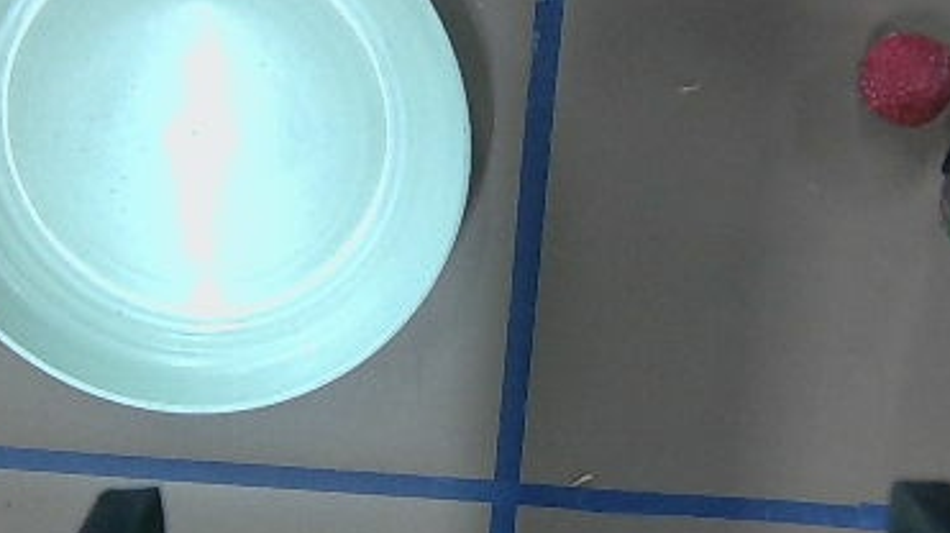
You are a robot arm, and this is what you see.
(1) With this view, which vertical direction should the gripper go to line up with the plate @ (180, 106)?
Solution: Up
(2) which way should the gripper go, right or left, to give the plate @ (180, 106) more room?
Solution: Right
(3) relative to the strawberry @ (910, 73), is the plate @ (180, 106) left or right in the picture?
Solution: Left
